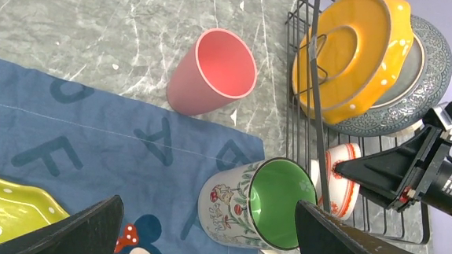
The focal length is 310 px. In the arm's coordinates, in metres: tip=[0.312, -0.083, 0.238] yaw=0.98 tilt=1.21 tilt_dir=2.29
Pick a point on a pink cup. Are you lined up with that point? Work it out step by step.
Pink cup: pixel (216, 74)
Going straight down, the gripper lands at: (100, 225)
Offset right in the picture ≈ 0.110 m
Offset up in the picture ≈ 0.190 m
Picture right, in the arm's axes = (cos(yaw), sin(yaw)) = (cos(0.98), sin(0.98)) = (0.557, 0.830)
Picture up, in the arm's axes = (-sin(yaw), cos(yaw)) = (-0.830, 0.557)
Move = offset right * picture right + offset up * picture up = 0.110 * (0.557, 0.830) + 0.190 * (-0.830, 0.557) = (-0.096, 0.197) m
Goal = tip + move = (0.312, -0.083) + (-0.096, 0.197) = (0.216, 0.114) m
Length of the move = sqrt((-0.096)^2 + 0.197^2) = 0.219 m
Lined up (within 0.02 m)? 0.219 >= 0.02, so no
